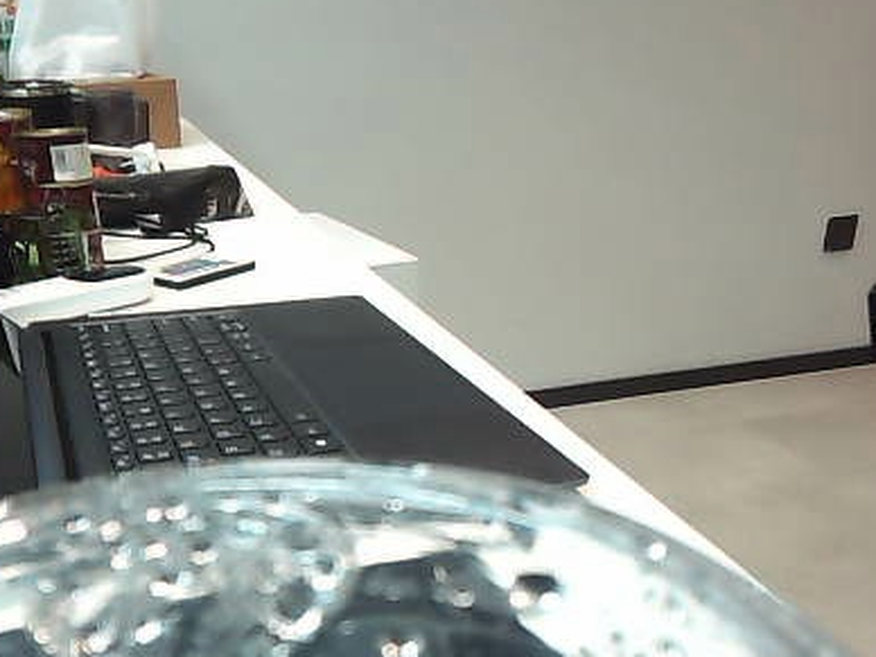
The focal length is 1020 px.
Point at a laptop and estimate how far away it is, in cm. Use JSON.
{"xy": [299, 378], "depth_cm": 54.6}
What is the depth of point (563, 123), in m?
2.156
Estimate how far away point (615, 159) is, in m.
2.223
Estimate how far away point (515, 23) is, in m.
2.040
